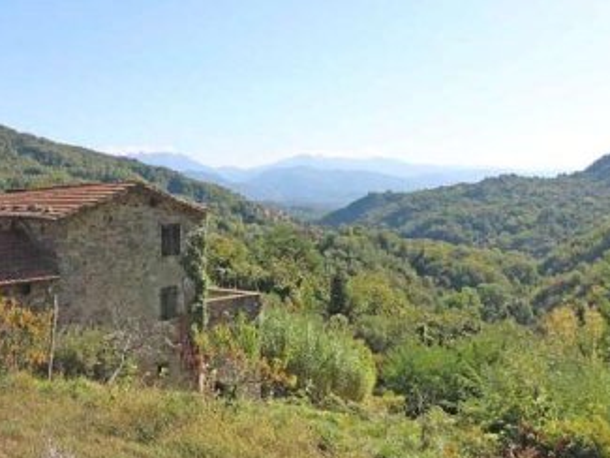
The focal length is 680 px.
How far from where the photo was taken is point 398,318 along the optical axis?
52.2m

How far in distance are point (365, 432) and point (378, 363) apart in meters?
19.3

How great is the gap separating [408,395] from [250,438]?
48.9 ft

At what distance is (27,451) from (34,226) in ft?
30.1

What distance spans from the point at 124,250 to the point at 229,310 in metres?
4.86

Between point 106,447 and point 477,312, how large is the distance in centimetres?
7489

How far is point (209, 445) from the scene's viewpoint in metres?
10.3

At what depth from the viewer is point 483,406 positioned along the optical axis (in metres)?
13.9

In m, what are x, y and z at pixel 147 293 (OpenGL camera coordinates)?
(-4.35, -1.75, -18.83)

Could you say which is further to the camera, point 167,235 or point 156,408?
point 167,235

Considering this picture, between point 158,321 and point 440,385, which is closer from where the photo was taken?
point 158,321

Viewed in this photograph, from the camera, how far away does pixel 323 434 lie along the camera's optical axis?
1170cm

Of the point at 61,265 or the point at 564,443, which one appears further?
the point at 61,265

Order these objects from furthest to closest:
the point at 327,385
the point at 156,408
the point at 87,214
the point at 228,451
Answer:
the point at 327,385 > the point at 87,214 > the point at 156,408 > the point at 228,451

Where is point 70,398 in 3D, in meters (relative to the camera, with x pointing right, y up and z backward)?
(-4.23, -3.03, -12.43)

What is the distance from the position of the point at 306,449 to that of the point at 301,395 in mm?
9096

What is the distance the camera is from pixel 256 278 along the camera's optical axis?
4765 centimetres

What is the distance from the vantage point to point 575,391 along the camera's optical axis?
13.5 metres

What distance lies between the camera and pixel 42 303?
16867 millimetres

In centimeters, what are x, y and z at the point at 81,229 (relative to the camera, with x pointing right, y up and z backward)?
(-577, -1, -1753)

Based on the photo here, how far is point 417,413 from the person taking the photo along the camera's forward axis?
19064 millimetres

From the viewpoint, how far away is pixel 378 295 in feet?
188

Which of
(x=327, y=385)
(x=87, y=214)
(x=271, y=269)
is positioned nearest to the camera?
(x=87, y=214)
